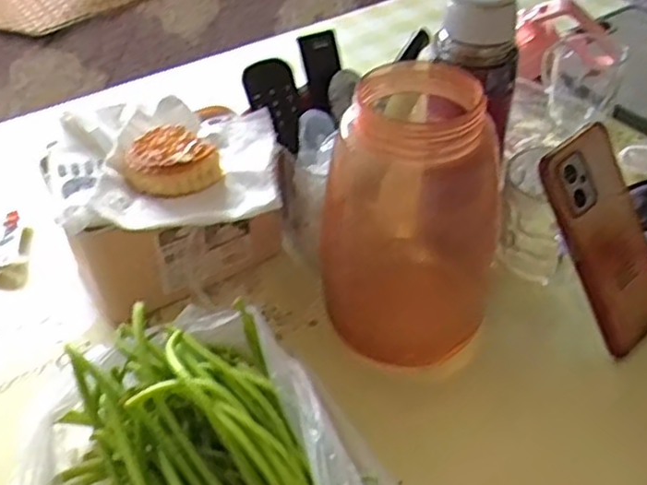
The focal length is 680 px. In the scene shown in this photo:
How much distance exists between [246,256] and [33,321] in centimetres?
17.5

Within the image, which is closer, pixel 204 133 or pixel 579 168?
pixel 579 168

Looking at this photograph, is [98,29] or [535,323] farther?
[98,29]

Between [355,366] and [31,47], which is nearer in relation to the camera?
[355,366]

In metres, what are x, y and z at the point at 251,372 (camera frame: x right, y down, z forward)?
(-0.044, 0.080, 0.422)

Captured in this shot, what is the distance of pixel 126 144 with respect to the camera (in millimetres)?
526

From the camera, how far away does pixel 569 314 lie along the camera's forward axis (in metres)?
0.533

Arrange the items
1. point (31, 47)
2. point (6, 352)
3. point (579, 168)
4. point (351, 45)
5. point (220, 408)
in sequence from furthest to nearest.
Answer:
1. point (31, 47)
2. point (351, 45)
3. point (6, 352)
4. point (579, 168)
5. point (220, 408)

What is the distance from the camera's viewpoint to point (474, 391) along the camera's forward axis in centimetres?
54.4

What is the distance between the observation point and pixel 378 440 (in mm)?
552

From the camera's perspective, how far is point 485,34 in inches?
18.09

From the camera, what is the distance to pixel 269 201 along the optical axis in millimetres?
468

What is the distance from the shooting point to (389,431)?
1.809 ft

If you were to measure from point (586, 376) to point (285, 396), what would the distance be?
24.8cm

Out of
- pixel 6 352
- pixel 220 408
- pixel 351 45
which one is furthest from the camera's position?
pixel 351 45

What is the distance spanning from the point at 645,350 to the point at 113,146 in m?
0.429

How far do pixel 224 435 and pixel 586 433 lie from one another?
0.996 feet

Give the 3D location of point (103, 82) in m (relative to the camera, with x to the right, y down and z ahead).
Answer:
(-0.386, -0.282, 1.218)

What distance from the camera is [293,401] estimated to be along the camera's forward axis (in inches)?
16.17

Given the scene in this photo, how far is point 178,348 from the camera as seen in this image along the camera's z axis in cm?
42.1

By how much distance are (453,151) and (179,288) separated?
0.262m

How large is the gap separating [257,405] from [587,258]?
0.250m

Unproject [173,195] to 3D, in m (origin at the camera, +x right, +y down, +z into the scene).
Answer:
(-0.107, -0.034, 0.492)
